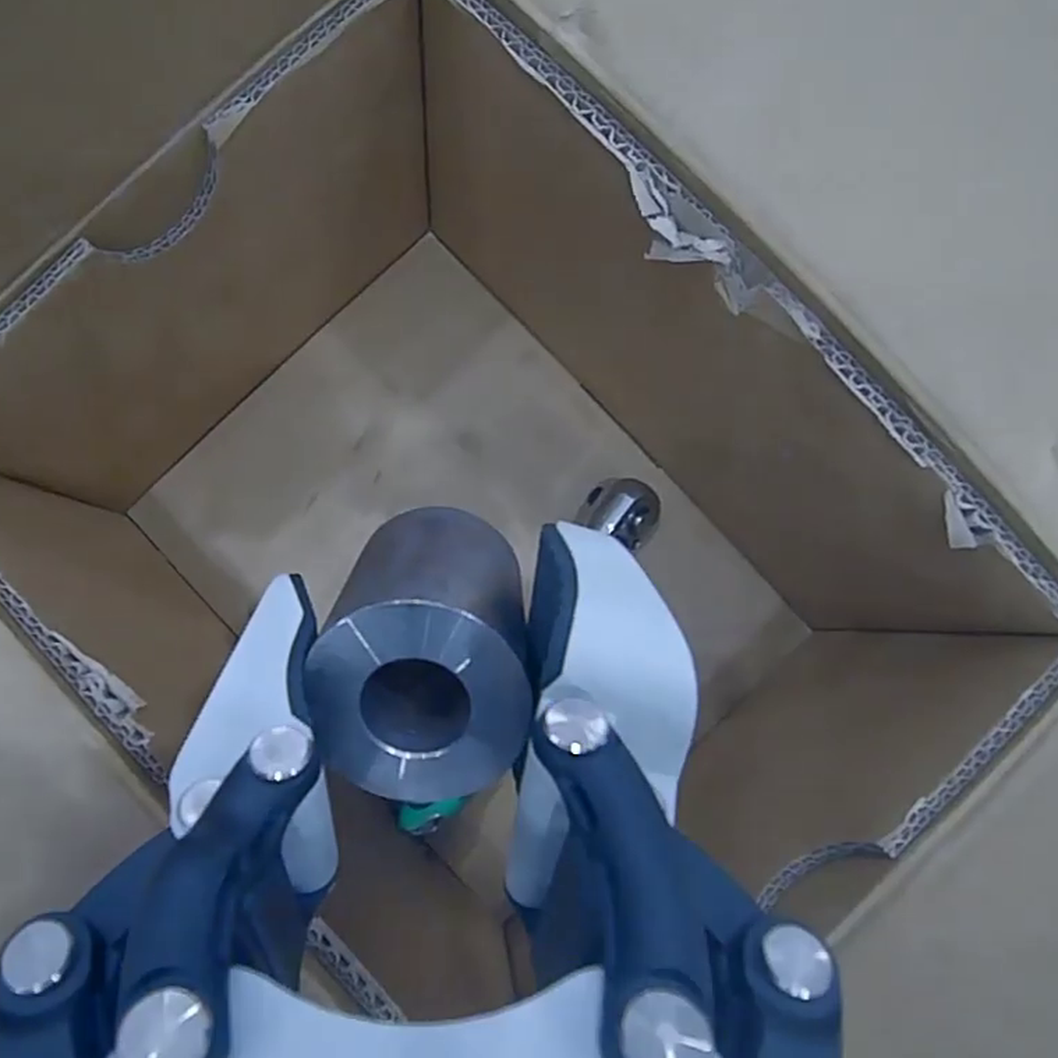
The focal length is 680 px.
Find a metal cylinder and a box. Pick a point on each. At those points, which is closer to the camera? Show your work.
Metal cylinder: at (421, 707), depth ≈ 11.7 cm
Box: at (830, 163), depth ≈ 18.0 cm
Depths: 11.7 < 18.0
Closer to the camera: metal cylinder
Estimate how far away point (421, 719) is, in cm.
11.6
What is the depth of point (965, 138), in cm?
17.2
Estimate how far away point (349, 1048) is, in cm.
6.1
